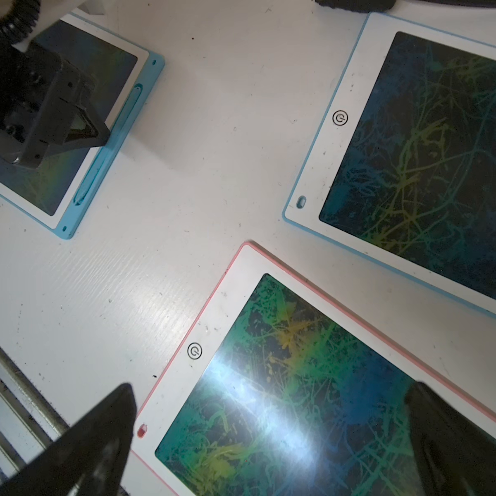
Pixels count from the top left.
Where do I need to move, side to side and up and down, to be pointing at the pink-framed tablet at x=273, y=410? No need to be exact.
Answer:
0 in right, 5 in down.
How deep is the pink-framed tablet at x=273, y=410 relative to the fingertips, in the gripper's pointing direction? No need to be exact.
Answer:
Roughly 3 in.
